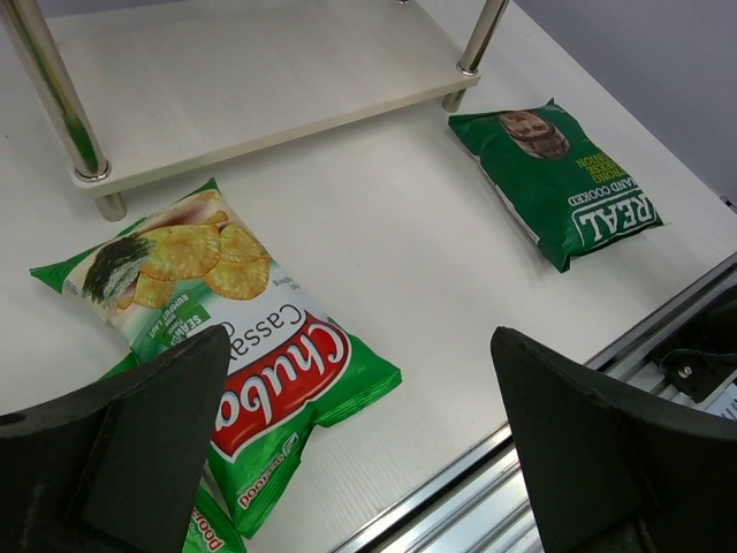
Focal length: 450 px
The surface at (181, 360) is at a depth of 0.11 m.
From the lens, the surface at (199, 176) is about 0.50 m away.
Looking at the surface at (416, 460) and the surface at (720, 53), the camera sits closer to the surface at (416, 460).
